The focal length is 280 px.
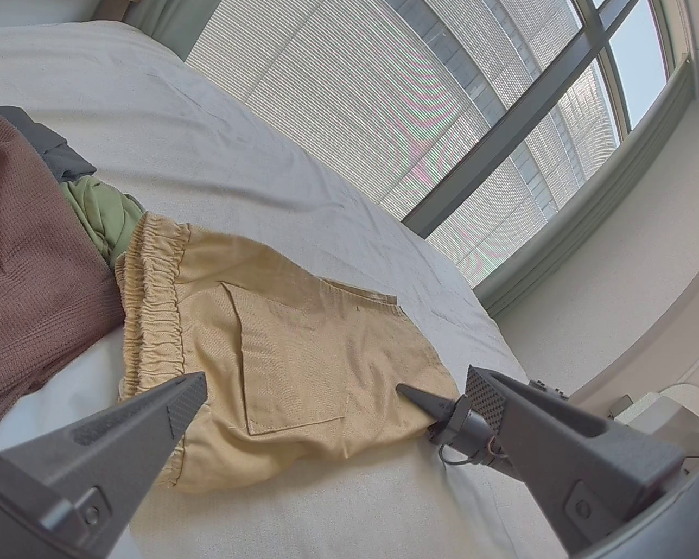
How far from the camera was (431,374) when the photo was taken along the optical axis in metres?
0.437

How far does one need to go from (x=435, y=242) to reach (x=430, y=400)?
134.6cm

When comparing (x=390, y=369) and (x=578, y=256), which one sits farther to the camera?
(x=578, y=256)

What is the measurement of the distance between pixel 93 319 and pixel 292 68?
3.618ft

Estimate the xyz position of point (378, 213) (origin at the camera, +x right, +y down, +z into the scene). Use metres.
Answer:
(0.118, -0.262, 1.097)

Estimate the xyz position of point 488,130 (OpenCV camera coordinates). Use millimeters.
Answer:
(738, -743, 1246)

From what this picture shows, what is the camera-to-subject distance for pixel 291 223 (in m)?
0.496

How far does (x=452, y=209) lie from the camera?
140.1 centimetres

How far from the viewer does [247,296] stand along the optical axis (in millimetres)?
236

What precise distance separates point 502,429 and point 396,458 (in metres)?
0.282

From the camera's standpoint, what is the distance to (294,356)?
0.240 m

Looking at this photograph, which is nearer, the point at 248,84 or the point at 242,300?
the point at 242,300

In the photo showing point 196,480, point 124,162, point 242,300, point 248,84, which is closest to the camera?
point 196,480

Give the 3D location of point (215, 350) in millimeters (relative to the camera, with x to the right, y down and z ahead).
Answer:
(-88, 50, 175)

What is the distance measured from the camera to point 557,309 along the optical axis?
5.723 feet

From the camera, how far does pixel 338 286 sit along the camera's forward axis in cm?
43.9

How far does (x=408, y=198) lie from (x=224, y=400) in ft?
4.524

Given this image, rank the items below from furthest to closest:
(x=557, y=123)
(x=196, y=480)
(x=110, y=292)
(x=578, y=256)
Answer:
(x=578, y=256) > (x=557, y=123) > (x=110, y=292) > (x=196, y=480)

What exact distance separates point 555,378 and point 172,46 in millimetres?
2643

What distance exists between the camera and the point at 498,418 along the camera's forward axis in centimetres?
8.1

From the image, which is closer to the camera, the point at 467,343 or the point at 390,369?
the point at 390,369

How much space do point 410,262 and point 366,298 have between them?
485 millimetres

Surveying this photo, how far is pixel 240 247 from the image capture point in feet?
0.705
